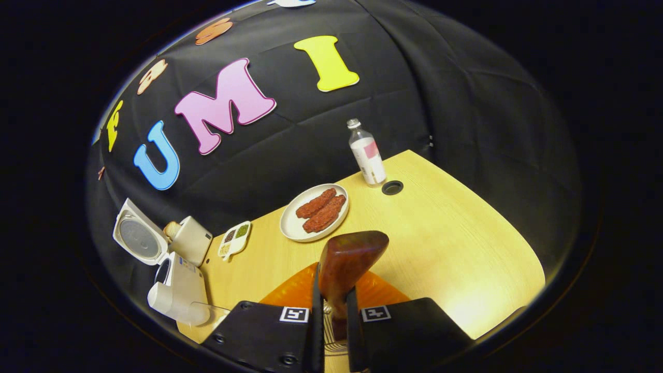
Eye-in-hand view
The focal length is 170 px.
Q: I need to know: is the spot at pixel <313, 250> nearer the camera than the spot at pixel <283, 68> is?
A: yes
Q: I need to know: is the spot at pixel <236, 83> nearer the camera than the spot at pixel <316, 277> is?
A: no
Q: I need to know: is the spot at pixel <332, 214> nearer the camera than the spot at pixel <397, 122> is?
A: yes
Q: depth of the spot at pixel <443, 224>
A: The spot at pixel <443, 224> sits about 9.3 inches away.
